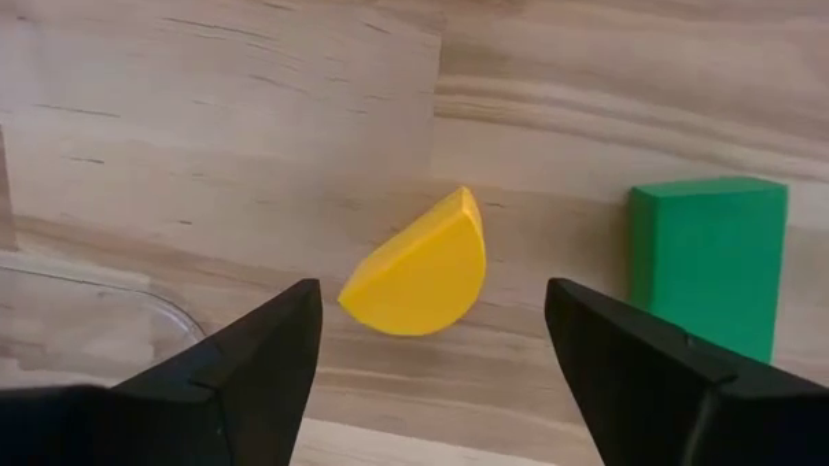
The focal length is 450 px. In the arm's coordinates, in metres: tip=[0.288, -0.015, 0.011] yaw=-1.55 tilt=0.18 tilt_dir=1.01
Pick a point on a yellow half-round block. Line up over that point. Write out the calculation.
Yellow half-round block: at (417, 273)
Where the gripper would land: (442, 296)
Error right in the image ~ -0.006 m
Error up in the image ~ 0.007 m
Image right, in the arm's axes = (cos(yaw), sin(yaw)) = (cos(-1.55), sin(-1.55)) = (0.021, -1.000)
Image up, in the arm's axes = (-sin(yaw), cos(yaw)) = (1.000, 0.021)
Move = error right * image right + error up * image up = -0.006 * (0.021, -1.000) + 0.007 * (1.000, 0.021) = (0.007, 0.006) m
Goal = tip + move = (0.288, -0.015) + (0.007, 0.006) = (0.295, -0.009) m
Distance to move = sqrt(0.007**2 + 0.006**2) = 0.009 m
Lined up before the move (within 0.02 m)? 0.009 < 0.02, so yes
